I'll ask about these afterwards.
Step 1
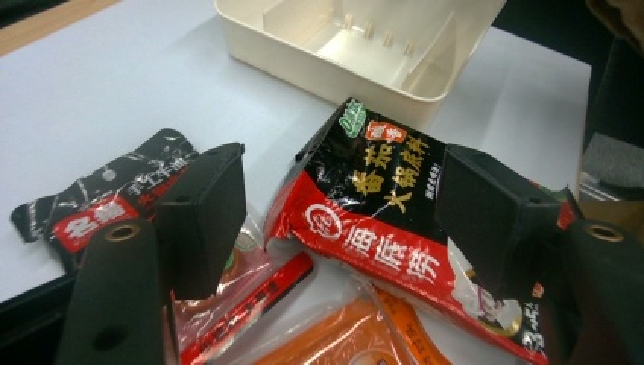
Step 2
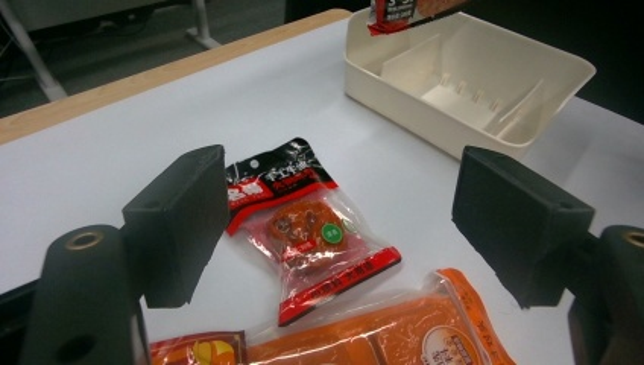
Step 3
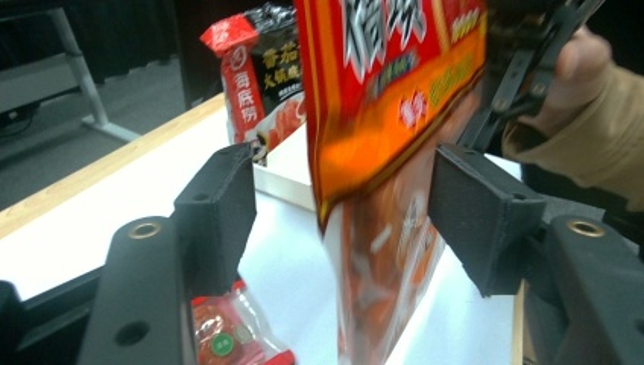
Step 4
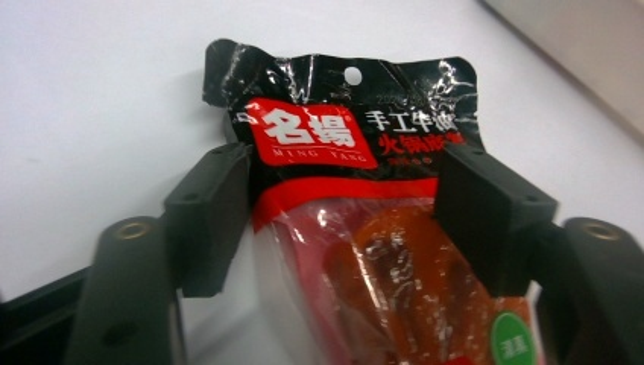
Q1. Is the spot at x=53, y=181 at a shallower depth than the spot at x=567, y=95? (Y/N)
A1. Y.

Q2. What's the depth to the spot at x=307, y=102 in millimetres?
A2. 121 mm, roughly.

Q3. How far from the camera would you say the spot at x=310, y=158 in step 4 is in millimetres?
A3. The depth is 106 mm.

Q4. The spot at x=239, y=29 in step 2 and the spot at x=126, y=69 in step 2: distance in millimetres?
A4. Roughly 668 mm.

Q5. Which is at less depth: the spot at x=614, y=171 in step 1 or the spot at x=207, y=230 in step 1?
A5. That would be the spot at x=207, y=230 in step 1.

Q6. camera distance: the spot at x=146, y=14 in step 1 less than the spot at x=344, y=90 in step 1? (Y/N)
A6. N.

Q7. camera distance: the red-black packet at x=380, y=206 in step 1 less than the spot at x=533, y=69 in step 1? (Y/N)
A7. Y.

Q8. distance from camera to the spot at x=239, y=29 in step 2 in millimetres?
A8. 1912 mm, roughly.

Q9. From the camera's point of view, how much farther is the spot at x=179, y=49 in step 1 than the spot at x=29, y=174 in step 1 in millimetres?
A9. Around 99 mm deeper.

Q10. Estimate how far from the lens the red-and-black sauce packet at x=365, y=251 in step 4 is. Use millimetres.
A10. Around 93 mm.

